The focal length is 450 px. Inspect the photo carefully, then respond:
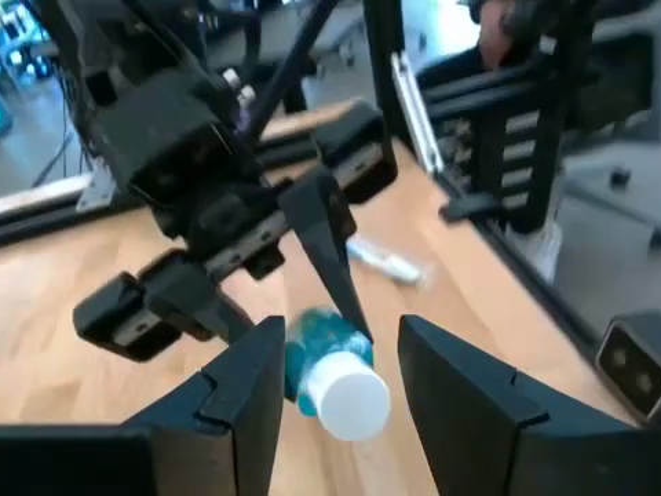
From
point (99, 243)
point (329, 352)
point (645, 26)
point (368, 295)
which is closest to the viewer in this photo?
point (329, 352)

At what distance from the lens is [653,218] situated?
1.56 metres

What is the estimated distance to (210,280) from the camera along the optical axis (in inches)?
8.01

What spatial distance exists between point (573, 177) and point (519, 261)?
5.719 feet

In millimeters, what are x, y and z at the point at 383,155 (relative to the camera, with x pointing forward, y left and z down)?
(243, -28, -50)

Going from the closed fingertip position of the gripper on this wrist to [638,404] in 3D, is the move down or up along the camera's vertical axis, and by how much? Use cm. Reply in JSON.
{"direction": "down", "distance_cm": 6.7}

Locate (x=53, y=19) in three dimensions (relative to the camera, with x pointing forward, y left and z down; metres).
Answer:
(0.419, 0.274, -0.225)

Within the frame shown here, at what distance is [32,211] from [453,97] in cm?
62.1

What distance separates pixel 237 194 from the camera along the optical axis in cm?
21.7

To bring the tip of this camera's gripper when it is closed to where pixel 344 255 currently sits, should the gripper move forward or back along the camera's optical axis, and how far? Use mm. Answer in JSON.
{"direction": "forward", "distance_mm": 98}

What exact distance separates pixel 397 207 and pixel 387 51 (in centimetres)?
20.1

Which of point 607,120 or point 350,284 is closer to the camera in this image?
point 350,284

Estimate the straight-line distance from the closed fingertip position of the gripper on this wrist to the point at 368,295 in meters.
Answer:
0.28

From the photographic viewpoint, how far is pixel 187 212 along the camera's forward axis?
0.692 ft

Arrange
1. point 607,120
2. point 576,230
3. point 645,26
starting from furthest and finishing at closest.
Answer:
point 576,230 > point 607,120 > point 645,26

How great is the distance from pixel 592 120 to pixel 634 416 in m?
1.10

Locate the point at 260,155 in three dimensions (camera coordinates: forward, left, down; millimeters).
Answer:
(615, 98, -129)

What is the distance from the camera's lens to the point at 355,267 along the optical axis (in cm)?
41.6

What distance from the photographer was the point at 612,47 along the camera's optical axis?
3.541ft

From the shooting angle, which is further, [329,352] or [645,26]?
[645,26]

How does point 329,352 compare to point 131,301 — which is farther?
point 131,301

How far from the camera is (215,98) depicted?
18.7 cm

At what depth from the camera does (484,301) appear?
0.36 meters

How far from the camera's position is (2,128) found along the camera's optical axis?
3.90m

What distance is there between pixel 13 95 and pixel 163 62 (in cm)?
575.4

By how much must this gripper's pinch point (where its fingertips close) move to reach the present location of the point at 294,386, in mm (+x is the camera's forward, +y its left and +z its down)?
(40, 15, 27)

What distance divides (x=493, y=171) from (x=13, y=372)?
0.64 meters
